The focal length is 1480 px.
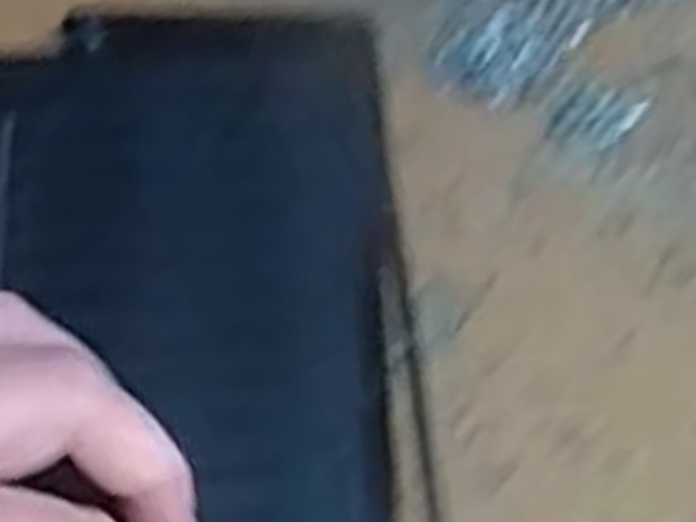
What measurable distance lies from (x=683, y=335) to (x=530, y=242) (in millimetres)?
46

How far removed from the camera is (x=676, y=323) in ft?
1.252

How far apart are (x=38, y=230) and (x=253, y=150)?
5.7 cm

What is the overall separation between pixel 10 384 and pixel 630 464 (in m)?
0.159

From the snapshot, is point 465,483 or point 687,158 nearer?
point 465,483

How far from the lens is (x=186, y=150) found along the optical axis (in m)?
0.373

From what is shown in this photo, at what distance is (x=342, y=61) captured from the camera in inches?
15.02

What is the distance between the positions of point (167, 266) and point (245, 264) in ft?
0.062

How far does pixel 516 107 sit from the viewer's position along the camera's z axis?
16.10 inches

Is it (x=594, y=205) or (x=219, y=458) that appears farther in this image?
(x=594, y=205)

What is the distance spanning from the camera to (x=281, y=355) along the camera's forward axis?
35.2 centimetres

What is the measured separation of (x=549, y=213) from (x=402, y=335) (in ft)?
0.178

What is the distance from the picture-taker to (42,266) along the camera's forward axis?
35.6 centimetres

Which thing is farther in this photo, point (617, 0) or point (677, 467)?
point (617, 0)

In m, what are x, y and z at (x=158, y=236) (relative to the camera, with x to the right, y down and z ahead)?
(-0.046, -0.006, 0.362)

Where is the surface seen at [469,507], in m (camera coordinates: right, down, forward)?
(0.029, 0.059, 0.356)

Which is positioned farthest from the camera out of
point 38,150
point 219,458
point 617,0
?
point 617,0

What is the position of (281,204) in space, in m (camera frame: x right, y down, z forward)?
(-0.016, -0.014, 0.368)

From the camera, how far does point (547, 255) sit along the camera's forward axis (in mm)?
387

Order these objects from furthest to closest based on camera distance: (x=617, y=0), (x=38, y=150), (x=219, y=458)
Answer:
(x=617, y=0) → (x=38, y=150) → (x=219, y=458)

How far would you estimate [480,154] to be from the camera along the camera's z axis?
402mm

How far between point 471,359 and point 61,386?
124 millimetres

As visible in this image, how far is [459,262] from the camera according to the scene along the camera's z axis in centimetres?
38.4
